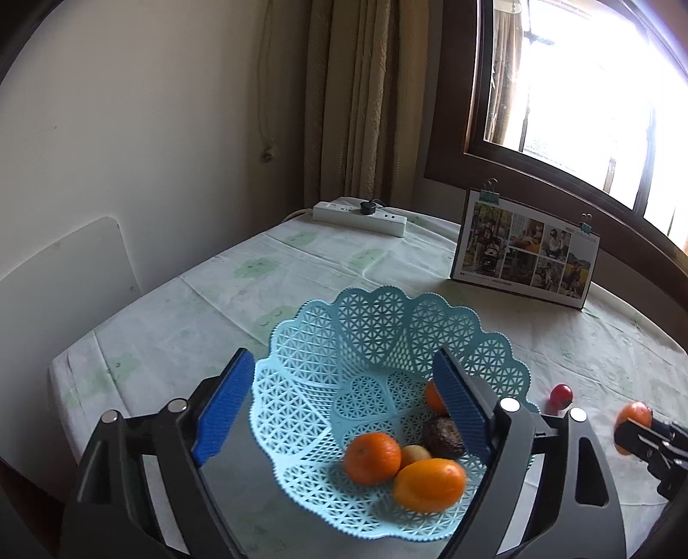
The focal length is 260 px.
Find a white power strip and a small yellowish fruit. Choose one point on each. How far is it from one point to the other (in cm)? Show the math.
White power strip: pixel (359, 215), depth ≈ 49.6 cm
Small yellowish fruit: pixel (415, 453), depth ≈ 14.6 cm
Difference across the image ≈ 24.2 cm
Depth difference = 49.6 − 14.6 = 35.0 cm
Distance = √(difference across the image² + depth difference²) = √(24.2² + 35.0²) = 42.6 cm
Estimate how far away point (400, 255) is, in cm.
43.0
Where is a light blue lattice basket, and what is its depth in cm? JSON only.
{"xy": [379, 327], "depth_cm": 25.2}
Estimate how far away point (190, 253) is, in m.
0.627
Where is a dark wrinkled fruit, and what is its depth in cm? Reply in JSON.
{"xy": [443, 437], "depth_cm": 15.3}
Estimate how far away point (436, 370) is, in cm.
10.4
